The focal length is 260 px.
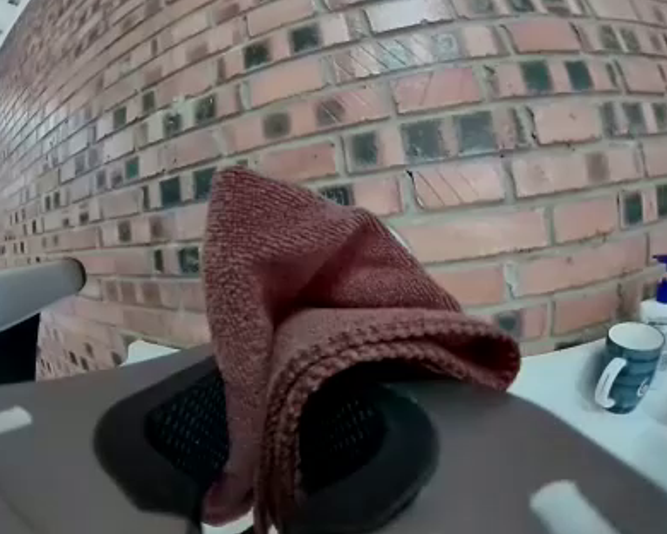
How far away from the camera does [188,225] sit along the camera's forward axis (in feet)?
1.21

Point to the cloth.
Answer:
(305, 312)

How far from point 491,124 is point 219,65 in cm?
40.0

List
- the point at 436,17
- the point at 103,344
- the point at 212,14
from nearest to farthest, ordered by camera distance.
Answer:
1. the point at 436,17
2. the point at 212,14
3. the point at 103,344

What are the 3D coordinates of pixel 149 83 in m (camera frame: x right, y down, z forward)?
(-0.332, -0.333, 0.319)

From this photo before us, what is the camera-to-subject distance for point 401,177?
0.31 metres

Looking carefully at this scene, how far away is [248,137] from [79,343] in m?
0.75

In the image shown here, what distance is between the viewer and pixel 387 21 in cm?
25.4

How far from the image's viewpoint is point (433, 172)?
299 mm

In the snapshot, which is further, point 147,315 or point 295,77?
point 147,315

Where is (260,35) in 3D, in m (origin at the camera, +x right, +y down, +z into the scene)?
(-0.095, -0.344, 0.278)

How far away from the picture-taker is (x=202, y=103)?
1.040 feet

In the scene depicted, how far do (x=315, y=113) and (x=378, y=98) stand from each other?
3.34 inches

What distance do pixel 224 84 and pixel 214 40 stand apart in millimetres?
94

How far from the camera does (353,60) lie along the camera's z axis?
0.904 ft

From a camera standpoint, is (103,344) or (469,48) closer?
(469,48)

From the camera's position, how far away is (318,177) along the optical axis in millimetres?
321

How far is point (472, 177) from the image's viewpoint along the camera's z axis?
29.3cm
